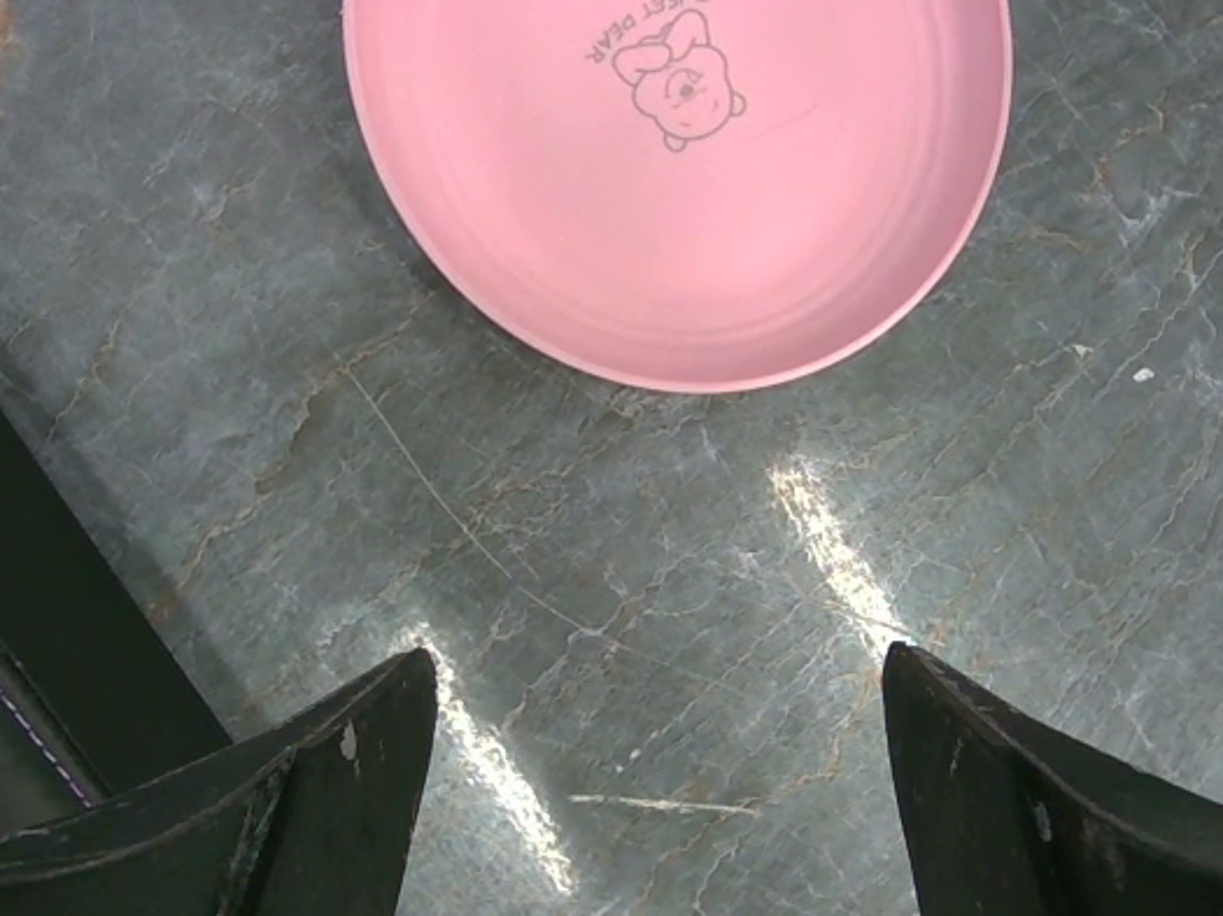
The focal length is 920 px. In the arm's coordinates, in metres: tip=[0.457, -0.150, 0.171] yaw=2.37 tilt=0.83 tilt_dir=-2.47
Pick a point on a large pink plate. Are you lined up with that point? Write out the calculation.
Large pink plate: at (697, 192)
Going straight down, the gripper lands at: (598, 584)
Gap right in the picture ~ 0.031 m
Gap up in the picture ~ 0.125 m
Picture right, in the arm's axes = (cos(yaw), sin(yaw)) = (cos(2.37), sin(2.37)) = (-0.717, 0.697)
Picture up, in the arm's axes = (-sin(yaw), cos(yaw)) = (-0.697, -0.717)
Move = gap right * picture right + gap up * picture up = 0.031 * (-0.717, 0.697) + 0.125 * (-0.697, -0.717) = (-0.109, -0.068) m
New position = tip + move = (0.457, -0.150) + (-0.109, -0.068) = (0.348, -0.218) m
Length of the move = sqrt((-0.109)**2 + (-0.068)**2) = 0.128 m
Lined up (within 0.02 m)? 0.128 >= 0.02, so no
